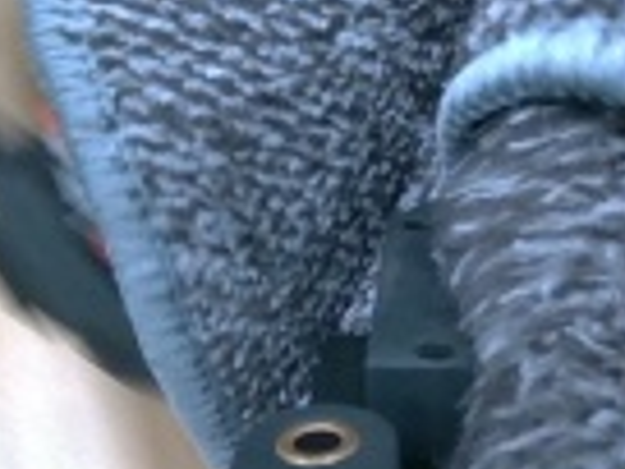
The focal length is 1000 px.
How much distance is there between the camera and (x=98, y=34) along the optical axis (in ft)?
0.32

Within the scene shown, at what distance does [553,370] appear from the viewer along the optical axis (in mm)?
72

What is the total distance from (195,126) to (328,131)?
13 millimetres

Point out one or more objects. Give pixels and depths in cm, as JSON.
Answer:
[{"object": "grey cloth", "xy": [581, 48], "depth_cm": 8.2}]

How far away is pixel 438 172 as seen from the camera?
3.73 inches

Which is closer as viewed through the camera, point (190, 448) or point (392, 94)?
point (392, 94)

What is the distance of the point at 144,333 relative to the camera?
10.0cm

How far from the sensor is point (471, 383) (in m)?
0.08

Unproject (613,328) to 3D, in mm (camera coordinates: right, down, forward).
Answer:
(23, 7, 73)

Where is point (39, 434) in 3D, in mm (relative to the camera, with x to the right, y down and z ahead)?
(-52, 39, 208)

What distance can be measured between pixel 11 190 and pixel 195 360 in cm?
4.3

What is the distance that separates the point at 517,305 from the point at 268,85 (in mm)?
35

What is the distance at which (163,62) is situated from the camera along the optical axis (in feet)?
0.32

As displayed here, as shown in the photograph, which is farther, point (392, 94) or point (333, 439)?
point (392, 94)

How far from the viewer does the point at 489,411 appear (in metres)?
0.07

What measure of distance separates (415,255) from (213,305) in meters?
0.02

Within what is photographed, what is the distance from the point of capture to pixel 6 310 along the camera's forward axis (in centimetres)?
23.0
